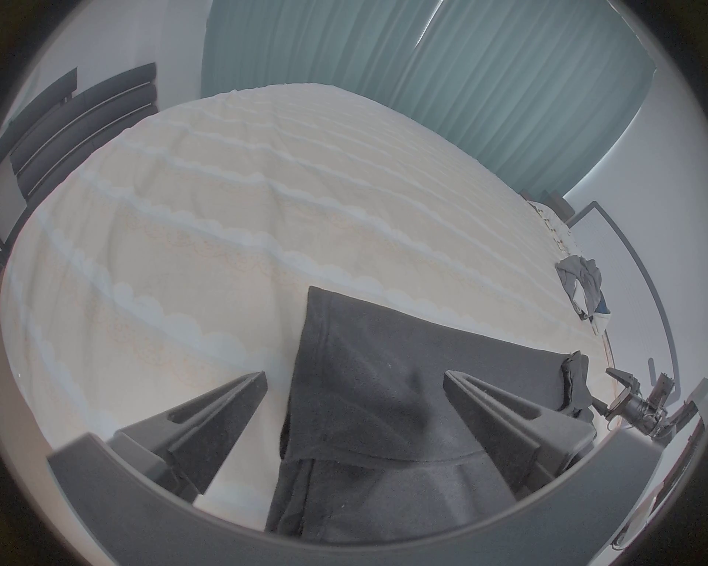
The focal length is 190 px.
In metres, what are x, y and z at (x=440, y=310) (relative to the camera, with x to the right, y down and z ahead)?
(0.081, 0.025, 0.168)

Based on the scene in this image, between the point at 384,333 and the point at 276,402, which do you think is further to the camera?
the point at 384,333

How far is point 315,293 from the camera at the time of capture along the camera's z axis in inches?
5.09

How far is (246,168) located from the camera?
0.552ft

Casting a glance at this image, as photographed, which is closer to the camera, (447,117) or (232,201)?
(232,201)

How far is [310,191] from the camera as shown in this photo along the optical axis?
0.601ft

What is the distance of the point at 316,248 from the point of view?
0.150m

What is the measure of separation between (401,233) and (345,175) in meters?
0.106

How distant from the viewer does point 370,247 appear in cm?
17.4

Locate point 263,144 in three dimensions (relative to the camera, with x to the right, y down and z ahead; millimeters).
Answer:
(-116, -182, 203)

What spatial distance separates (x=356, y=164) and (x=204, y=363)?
287 millimetres

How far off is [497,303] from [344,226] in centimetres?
21.3

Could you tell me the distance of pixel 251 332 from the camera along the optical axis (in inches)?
3.96

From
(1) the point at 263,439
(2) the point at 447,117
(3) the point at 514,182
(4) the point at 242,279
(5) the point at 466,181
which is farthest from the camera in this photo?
(3) the point at 514,182

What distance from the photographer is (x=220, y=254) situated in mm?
117

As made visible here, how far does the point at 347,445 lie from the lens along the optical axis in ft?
0.266

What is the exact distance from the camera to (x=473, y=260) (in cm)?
23.8

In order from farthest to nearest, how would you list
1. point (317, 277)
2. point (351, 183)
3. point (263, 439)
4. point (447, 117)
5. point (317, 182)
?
point (447, 117) > point (351, 183) > point (317, 182) > point (317, 277) > point (263, 439)

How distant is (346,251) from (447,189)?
0.318 meters

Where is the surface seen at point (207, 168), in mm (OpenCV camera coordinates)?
(-154, -122, 154)

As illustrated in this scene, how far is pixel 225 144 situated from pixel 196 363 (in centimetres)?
25.2

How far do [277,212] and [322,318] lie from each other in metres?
0.100

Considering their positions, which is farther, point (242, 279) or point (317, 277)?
point (317, 277)
